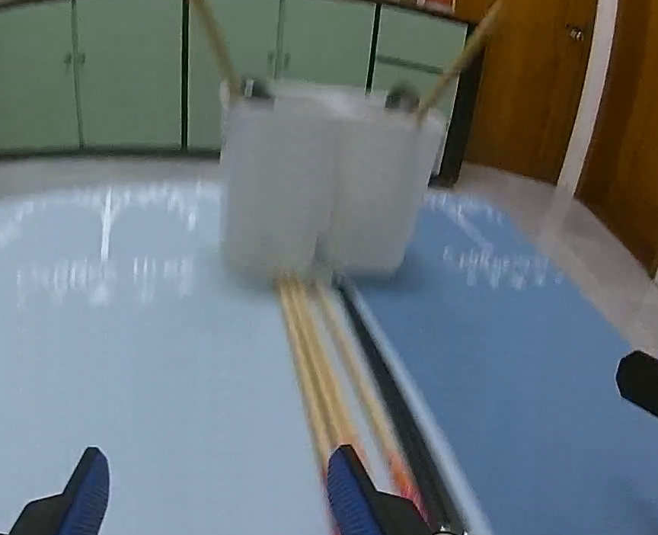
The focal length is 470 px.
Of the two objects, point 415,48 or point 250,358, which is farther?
point 415,48

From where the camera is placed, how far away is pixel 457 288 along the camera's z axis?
0.365 m

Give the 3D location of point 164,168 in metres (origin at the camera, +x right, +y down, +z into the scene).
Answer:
(-0.651, -0.421, 1.804)

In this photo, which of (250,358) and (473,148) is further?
(473,148)

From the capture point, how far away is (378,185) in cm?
31.6

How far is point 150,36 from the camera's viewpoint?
1.594 m

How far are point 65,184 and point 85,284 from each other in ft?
5.184

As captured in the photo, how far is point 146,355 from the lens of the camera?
0.241m

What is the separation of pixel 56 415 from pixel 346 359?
0.162 meters

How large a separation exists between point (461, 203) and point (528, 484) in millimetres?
360

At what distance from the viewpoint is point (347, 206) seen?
326 mm

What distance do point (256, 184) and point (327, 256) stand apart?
0.302ft

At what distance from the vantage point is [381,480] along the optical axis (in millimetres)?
203

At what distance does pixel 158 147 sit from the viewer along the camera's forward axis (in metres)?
1.852

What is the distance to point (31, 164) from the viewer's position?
174.0 centimetres

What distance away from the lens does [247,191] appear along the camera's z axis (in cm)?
29.2

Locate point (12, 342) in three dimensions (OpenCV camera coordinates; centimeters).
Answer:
(-18.4, 4.0, 22.6)

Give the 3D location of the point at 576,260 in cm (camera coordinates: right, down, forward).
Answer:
(106.4, -6.5, 179.4)

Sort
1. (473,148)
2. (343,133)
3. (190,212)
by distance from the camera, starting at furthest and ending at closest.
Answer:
1. (473,148)
2. (190,212)
3. (343,133)

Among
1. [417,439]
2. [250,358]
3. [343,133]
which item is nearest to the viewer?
[417,439]

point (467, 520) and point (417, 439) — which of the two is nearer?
point (467, 520)

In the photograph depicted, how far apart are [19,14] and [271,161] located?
6.363 feet

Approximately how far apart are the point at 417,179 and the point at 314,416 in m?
0.181
